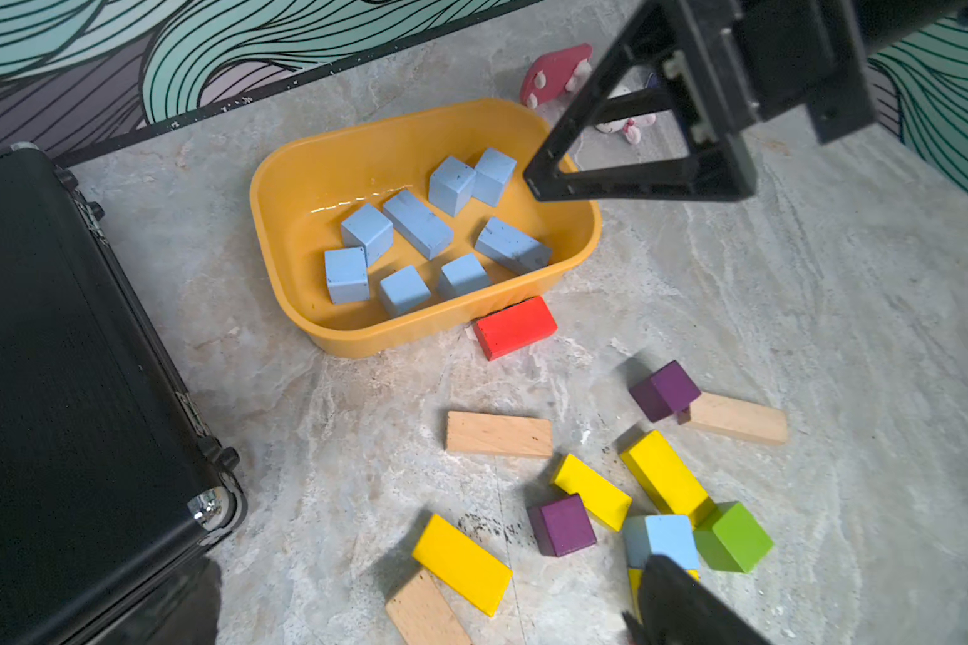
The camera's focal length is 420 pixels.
1. To bring the dark purple cube seen at column 563, row 530 toward the green cube seen at column 734, row 543, should the gripper drag it rightward in the image?
A. no B. yes
B.
2. If a reach ended at the yellow brick seen at column 446, row 551 instead of the green cube seen at column 734, row 543, which way must the arm go to fix it, left or right?
A. left B. right
B.
